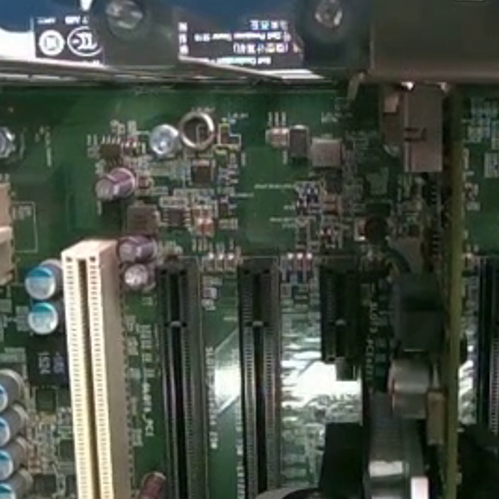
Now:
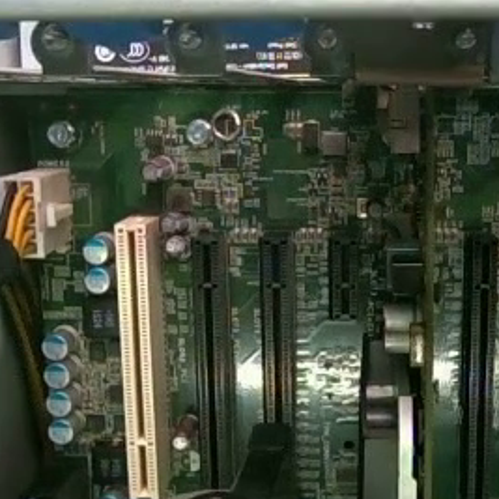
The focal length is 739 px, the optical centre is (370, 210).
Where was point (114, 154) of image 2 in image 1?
[63, 166]
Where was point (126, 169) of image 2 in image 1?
[77, 184]
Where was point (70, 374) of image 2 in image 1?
[11, 429]
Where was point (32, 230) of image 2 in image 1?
out of view
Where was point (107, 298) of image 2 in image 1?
[55, 338]
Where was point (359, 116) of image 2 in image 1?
[356, 120]
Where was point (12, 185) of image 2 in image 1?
out of view
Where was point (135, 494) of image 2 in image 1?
out of view
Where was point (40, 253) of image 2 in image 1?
out of view
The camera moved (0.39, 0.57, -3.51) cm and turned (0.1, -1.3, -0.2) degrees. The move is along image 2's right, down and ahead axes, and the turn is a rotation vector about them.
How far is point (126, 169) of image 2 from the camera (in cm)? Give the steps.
Match in image 1: (77, 184)
Lens distortion: small
Without the rotation = (77, 184) rotated by (-0.1, 1.3, 0.2) degrees = (96, 185)
Shift in x = 96 - 126 = -30 px
Pixels from centre = 96 - 370 = -274 px
Depth = (focal length * move right - pixels from centre * move ahead) / shift = (739 * 0.39 - (-274) * (-3.51)) / (-30) = (288.21 - 961.74) / (-30) = -673.53 / (-30) = 22.5 cm
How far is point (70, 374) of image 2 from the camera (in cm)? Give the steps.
Match in image 1: (11, 429)
Lens distortion: small
Without the rotation = (11, 429) rotated by (-0.1, 1.3, 0.2) degrees = (31, 427)
Shift in y = 427 - 374 = 53 px
Pixels from centre = 427 - 210 = 217 px
Depth = (focal length * move down - pixels from centre * move ahead) / shift = (739 * 0.57 - 217 * (-3.51)) / 53 = (421.23 - (-761.67)) / 53 = 1182.9 / 53 = 22.3 cm
